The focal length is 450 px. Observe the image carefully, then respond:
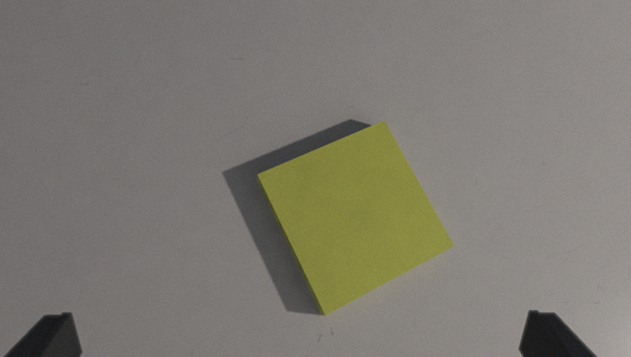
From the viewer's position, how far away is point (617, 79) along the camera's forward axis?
0.261 meters

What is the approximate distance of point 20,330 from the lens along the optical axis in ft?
0.577

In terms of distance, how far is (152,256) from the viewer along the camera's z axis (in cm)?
19.2

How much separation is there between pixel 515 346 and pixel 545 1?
0.656ft

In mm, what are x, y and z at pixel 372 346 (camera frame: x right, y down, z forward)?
(25, 73, 196)

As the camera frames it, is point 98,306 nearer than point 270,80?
Yes

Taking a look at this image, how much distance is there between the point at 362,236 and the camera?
0.201m

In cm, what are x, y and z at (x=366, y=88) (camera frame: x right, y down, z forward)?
(2.6, -4.6, 23.2)

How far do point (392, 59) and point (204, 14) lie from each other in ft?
0.331

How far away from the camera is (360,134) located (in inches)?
8.45

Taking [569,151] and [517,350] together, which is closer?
[517,350]

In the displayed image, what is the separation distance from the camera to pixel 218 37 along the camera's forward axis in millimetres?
227

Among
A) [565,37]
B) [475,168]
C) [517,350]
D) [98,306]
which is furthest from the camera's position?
[565,37]

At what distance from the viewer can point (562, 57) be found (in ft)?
0.851

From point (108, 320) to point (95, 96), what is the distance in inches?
3.96

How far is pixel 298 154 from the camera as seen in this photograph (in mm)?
216

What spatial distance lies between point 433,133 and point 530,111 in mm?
60
